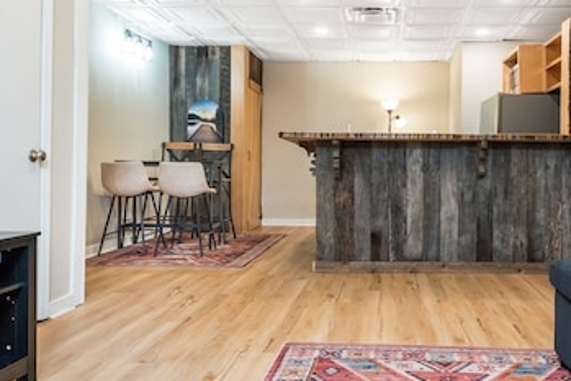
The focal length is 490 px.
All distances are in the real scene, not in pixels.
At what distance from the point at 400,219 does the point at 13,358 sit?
2.87 metres

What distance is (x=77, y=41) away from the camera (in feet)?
11.0

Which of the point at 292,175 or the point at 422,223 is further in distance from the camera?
the point at 292,175

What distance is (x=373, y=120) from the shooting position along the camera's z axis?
7323 millimetres

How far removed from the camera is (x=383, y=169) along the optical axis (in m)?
4.13

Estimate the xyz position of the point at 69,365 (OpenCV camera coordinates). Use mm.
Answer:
(-940, 778, 2420)

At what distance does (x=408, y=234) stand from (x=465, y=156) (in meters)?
0.83

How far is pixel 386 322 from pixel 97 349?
59.1 inches

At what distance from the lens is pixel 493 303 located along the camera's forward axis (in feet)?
10.2

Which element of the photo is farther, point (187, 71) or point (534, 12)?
point (187, 71)

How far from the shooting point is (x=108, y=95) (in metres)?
5.59

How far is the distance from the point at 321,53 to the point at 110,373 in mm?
5554

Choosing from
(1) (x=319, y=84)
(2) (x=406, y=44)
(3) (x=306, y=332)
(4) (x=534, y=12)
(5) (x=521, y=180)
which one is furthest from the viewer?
(1) (x=319, y=84)

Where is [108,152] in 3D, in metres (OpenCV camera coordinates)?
(-1.85, -0.42, 5.65)

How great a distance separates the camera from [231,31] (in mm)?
6109

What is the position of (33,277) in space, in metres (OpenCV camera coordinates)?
(-0.99, 0.34, 2.19)

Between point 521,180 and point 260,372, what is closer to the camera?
point 260,372

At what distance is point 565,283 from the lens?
76.3 inches

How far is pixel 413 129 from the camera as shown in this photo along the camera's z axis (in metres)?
7.25

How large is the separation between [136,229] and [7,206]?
2.91 m

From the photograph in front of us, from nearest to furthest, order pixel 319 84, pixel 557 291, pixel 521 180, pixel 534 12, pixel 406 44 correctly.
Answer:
pixel 557 291 < pixel 521 180 < pixel 534 12 < pixel 406 44 < pixel 319 84

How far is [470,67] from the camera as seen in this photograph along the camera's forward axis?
6089 millimetres

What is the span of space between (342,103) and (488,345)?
17.8 feet
